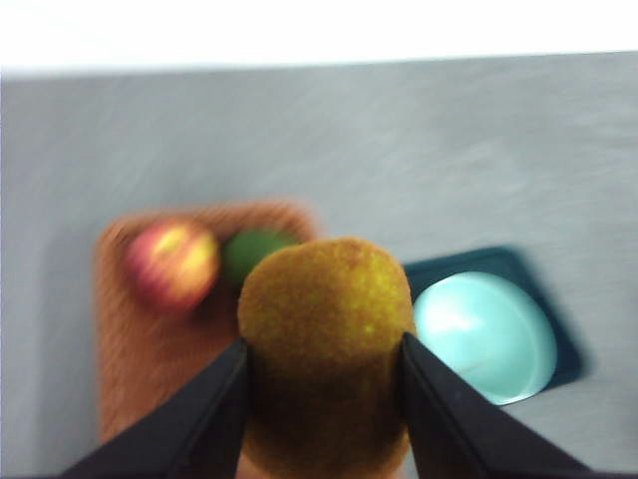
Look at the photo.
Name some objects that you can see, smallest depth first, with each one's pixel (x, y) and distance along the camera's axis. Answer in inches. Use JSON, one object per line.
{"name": "red yellow apple", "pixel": [172, 265], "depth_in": 14.8}
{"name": "light green bowl", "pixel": [484, 327], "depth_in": 18.5}
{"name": "dark teal square tray", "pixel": [506, 262], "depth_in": 21.3}

